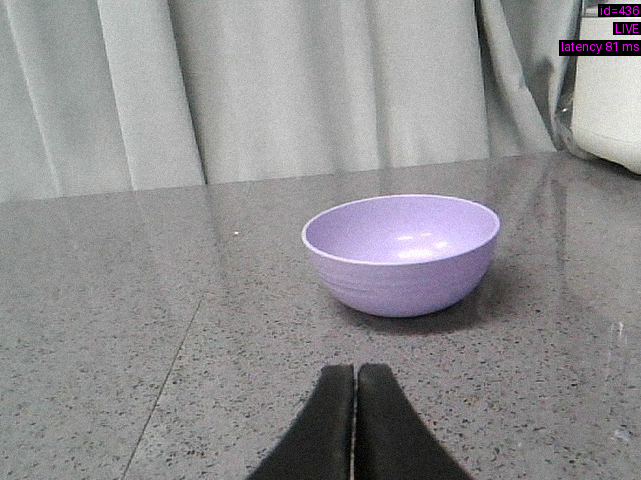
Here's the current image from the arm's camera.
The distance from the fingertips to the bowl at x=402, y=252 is 33.2 cm.
